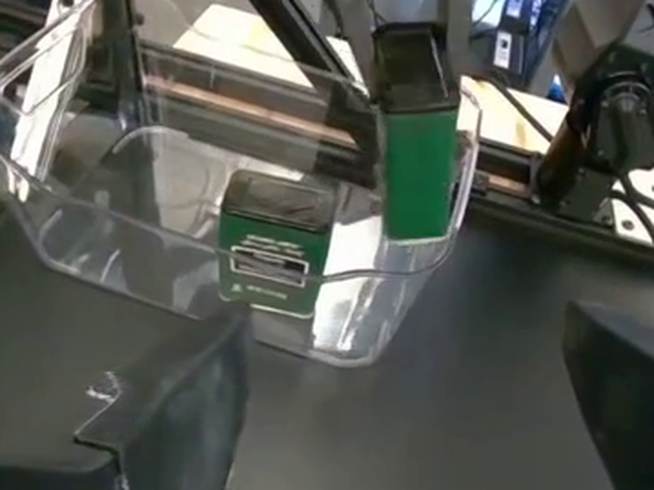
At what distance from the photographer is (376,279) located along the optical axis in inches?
11.82

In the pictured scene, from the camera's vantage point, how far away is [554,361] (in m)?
0.366

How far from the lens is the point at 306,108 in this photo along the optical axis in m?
0.418

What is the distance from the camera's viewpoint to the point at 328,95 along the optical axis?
15.90 inches

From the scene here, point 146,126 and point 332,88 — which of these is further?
point 146,126

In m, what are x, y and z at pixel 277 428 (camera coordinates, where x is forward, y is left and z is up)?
(0.319, 0.025, -0.097)

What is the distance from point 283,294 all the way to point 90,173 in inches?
7.26

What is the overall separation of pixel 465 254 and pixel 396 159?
19.7 centimetres

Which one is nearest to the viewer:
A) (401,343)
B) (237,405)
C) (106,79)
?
(237,405)

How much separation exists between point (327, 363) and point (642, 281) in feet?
0.804

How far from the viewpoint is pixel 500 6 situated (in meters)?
1.984

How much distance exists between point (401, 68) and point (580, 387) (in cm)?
16.8

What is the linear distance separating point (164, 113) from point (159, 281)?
171mm

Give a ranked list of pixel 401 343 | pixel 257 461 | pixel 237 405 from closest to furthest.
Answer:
pixel 237 405 → pixel 257 461 → pixel 401 343

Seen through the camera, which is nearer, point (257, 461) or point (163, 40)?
point (257, 461)

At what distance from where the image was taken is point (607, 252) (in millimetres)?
433

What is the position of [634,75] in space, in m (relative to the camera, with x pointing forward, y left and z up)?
(0.338, -0.184, 0.101)

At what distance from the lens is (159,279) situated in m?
0.334

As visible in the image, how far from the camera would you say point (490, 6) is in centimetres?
201.4

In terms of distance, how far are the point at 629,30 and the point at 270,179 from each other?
221 mm

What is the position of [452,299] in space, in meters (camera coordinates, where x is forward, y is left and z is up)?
(0.389, -0.083, -0.036)

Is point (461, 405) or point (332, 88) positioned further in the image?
point (332, 88)

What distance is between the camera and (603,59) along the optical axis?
33.5 cm
